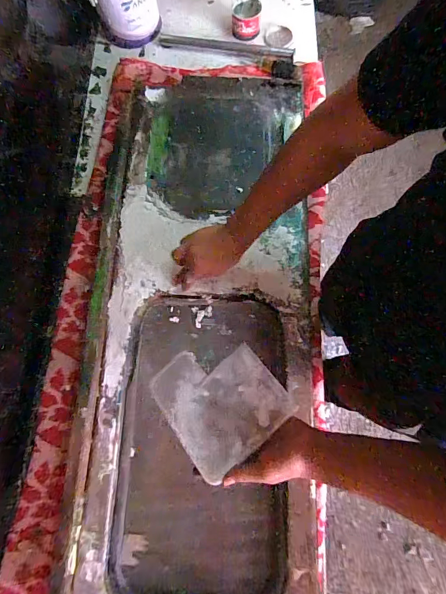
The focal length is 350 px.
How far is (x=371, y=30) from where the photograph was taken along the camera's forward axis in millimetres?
1434

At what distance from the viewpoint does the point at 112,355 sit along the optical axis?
608mm

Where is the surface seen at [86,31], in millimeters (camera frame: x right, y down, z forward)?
(-320, -626, 702)

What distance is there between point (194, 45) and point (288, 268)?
0.601 metres

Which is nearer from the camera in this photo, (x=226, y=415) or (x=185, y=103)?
(x=226, y=415)

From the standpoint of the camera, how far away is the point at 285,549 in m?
0.590

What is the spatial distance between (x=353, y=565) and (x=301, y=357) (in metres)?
0.941

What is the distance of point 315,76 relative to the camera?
2.364ft

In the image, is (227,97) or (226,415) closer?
(226,415)

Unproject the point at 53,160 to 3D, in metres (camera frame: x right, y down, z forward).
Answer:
(-0.376, -0.312, 0.715)

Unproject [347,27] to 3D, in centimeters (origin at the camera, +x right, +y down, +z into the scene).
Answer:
(55.9, -123.3, 139.6)

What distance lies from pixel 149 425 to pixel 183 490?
0.348 feet

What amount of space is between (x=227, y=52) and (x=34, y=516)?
1.003 meters

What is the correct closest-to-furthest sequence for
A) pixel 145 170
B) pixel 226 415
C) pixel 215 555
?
pixel 226 415 → pixel 215 555 → pixel 145 170

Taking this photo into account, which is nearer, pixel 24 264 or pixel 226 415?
pixel 226 415

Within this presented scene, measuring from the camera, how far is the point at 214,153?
26.27 inches

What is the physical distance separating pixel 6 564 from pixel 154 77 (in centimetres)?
94.1

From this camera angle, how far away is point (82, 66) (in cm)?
74.2

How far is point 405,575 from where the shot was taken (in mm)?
1234

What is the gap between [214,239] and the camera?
0.553 meters

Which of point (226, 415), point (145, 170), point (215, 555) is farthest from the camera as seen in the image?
point (145, 170)

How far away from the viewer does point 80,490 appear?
579 millimetres

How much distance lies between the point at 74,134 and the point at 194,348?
555 mm
